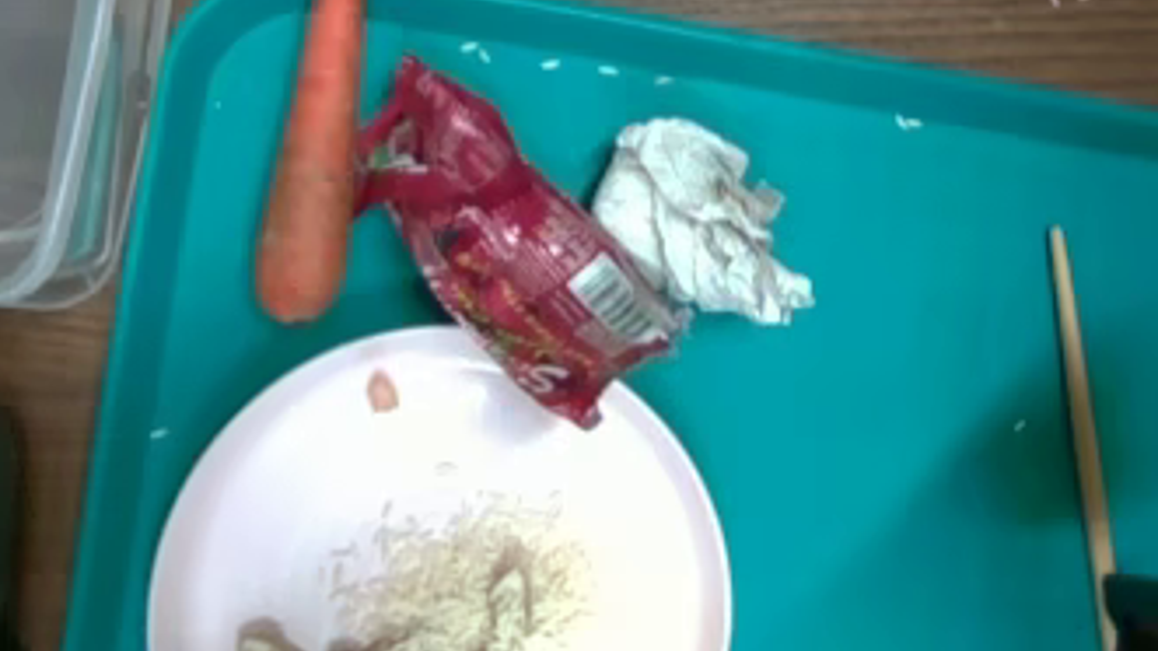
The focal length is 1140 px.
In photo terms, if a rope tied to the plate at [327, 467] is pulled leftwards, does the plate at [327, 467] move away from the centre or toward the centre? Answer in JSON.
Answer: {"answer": "away from the centre"}
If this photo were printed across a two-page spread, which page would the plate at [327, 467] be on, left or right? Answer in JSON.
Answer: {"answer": "left"}
